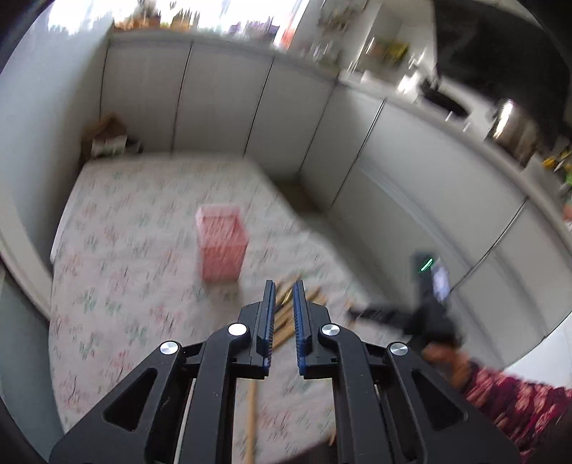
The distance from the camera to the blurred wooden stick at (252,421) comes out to 21 cm.
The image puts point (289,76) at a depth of 91 cm.
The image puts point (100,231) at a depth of 33 cm.
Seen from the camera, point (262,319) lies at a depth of 9 cm.
